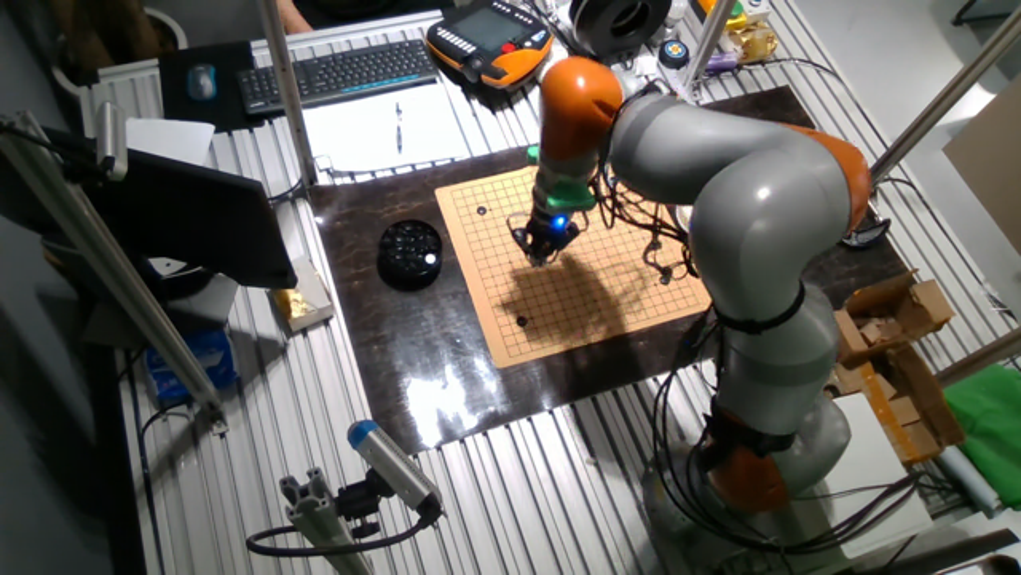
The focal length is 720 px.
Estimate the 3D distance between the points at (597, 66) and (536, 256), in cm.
41.5
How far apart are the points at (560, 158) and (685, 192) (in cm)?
27.6
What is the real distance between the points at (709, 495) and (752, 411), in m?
0.156
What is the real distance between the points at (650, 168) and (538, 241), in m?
0.441
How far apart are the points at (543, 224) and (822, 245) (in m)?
0.564
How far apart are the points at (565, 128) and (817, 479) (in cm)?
60.0
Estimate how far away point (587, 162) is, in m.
1.141
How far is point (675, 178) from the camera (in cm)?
90.5
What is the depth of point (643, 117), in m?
0.933
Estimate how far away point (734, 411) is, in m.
0.937
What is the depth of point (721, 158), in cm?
88.0
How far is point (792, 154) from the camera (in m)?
0.780
